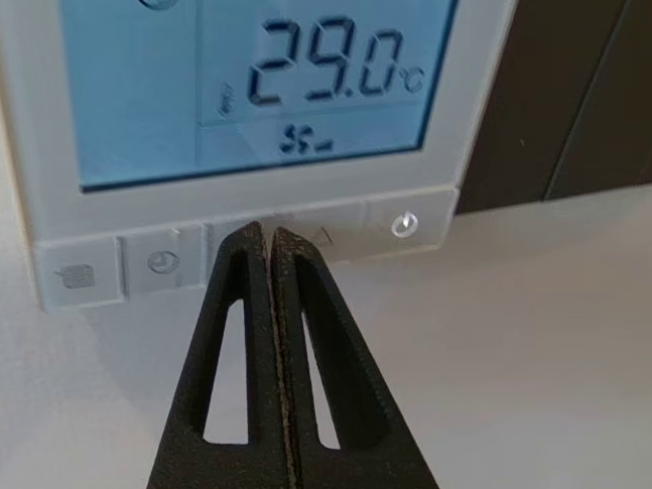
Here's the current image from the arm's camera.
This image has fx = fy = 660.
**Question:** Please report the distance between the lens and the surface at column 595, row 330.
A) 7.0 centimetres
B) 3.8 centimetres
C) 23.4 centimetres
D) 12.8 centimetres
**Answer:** C

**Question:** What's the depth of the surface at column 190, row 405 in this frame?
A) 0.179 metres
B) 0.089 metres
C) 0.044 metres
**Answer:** B

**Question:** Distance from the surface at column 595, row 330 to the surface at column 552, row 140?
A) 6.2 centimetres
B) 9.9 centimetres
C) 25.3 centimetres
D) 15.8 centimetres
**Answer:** B

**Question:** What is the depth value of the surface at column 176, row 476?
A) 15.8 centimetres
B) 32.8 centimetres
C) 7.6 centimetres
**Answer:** C

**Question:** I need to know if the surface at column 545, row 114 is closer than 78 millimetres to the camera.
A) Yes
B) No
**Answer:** B

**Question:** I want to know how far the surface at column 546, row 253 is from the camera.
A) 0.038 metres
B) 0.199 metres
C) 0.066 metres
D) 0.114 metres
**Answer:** B

